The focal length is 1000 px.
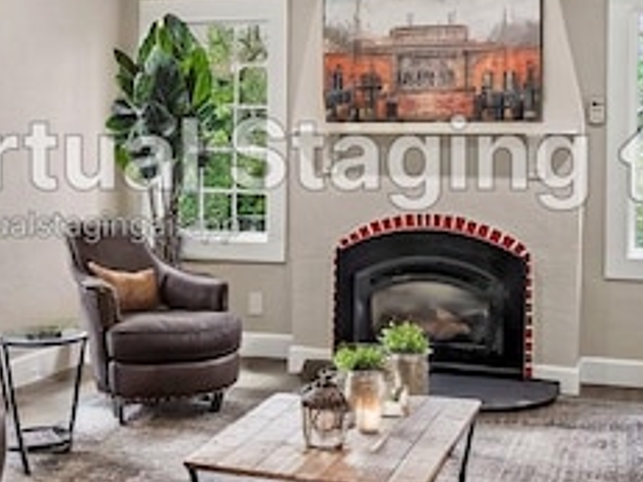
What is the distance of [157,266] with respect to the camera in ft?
18.3

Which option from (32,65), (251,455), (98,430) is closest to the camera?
(251,455)

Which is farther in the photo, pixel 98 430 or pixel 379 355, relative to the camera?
pixel 98 430

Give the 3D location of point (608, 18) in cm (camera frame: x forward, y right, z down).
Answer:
(569, 165, -129)

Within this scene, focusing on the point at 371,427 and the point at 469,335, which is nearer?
the point at 371,427

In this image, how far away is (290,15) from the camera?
6.32 metres

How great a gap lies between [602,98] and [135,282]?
2.84 metres

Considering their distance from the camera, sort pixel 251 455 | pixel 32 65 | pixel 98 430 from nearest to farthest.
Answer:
pixel 251 455, pixel 98 430, pixel 32 65

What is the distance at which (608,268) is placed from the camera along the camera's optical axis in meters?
5.83

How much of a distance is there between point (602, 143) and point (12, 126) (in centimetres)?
336

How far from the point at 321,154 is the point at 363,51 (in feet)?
2.24

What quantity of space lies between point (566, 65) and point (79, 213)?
308 centimetres

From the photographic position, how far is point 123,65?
6.06m

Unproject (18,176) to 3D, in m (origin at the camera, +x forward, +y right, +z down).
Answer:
(5.63, -1.70, -0.37)

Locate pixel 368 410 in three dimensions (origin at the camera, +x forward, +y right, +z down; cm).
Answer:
(348, 16, 57)

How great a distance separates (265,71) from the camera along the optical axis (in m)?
6.41

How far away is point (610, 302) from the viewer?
5.85 m

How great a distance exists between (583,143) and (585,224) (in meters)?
0.50

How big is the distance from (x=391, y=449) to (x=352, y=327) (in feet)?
9.17

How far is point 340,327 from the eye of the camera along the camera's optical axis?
6.10 m

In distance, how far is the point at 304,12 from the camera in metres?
6.29

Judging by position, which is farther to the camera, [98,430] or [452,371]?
[452,371]

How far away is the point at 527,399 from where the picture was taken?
532cm
